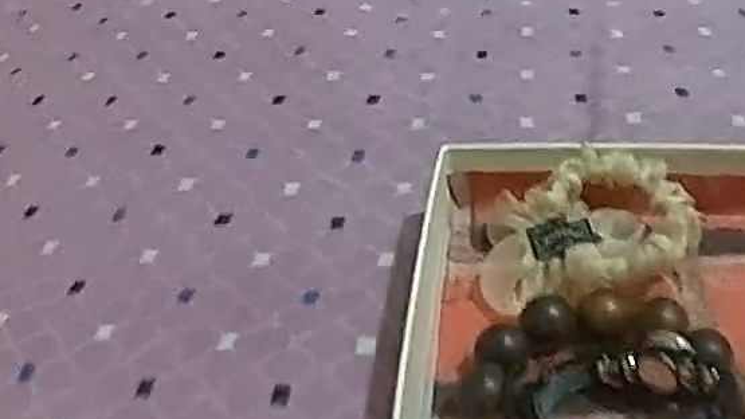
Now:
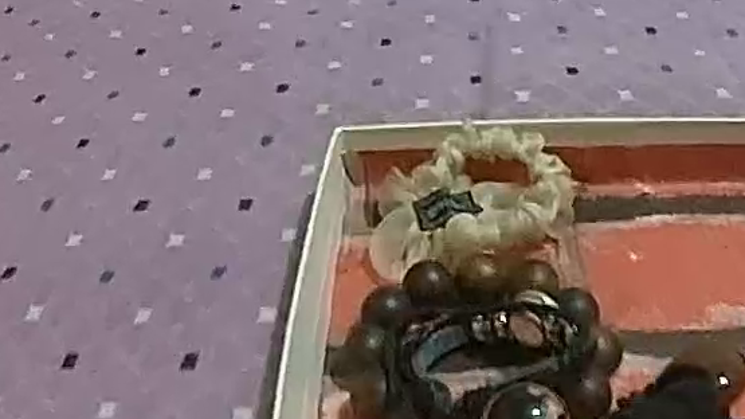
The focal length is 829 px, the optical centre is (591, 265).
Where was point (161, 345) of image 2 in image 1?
[248, 376]
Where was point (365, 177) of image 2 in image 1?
[472, 200]
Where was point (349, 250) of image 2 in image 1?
[456, 279]
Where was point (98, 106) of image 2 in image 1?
[173, 112]
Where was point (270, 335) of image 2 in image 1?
[370, 369]
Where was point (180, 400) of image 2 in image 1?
out of view
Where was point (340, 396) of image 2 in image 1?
out of view
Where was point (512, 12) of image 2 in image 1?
[614, 28]
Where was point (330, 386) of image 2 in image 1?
out of view
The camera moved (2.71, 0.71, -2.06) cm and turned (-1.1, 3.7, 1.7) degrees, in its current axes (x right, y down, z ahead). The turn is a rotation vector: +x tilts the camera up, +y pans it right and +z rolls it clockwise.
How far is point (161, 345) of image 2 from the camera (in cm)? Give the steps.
Same point in image 1: (248, 376)
Lens distortion: too large to triangulate
Depth by eye: about 28.3 cm
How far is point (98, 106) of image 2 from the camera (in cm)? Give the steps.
Same point in image 1: (173, 112)
Lens distortion: too large to triangulate
Depth by eye: about 40.4 cm
